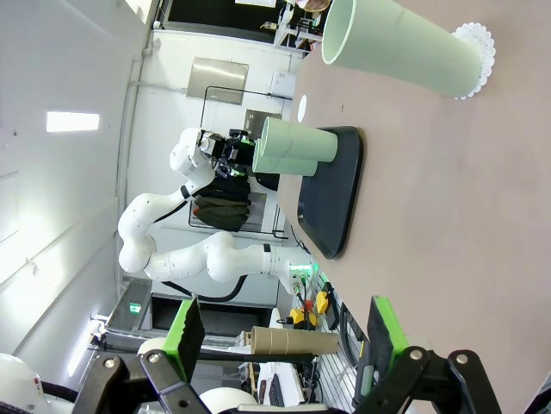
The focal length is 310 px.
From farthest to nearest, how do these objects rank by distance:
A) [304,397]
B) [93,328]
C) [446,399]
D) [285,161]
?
1. [93,328]
2. [304,397]
3. [285,161]
4. [446,399]

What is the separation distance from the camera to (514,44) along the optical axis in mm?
203

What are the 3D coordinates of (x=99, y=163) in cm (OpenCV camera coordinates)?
(-203.7, -63.5, 315.6)

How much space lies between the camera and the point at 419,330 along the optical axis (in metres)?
0.33

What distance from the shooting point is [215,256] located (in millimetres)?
1047

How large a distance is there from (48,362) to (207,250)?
8.409 feet

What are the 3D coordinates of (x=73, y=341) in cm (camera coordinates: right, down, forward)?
(-225.6, 136.4, 276.3)

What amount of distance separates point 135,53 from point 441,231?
436.0 cm

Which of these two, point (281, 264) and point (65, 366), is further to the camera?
point (65, 366)

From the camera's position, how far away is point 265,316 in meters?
5.24

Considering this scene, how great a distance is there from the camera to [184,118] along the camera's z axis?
161.06 inches

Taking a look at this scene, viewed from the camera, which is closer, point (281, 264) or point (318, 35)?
point (281, 264)

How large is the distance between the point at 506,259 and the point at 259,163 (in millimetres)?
602

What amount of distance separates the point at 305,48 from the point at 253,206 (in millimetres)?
2359

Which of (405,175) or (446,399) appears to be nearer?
(446,399)

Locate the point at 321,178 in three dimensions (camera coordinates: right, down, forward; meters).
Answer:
(0.108, -0.098, 0.749)

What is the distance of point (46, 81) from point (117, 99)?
1547mm

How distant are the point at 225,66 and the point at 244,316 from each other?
4095 mm

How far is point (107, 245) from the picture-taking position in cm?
368.6

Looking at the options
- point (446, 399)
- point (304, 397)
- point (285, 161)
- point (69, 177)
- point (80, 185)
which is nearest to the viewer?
point (446, 399)

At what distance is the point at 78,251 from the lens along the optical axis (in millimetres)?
2856

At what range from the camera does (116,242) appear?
4.04 meters

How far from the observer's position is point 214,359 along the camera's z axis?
2.478 ft
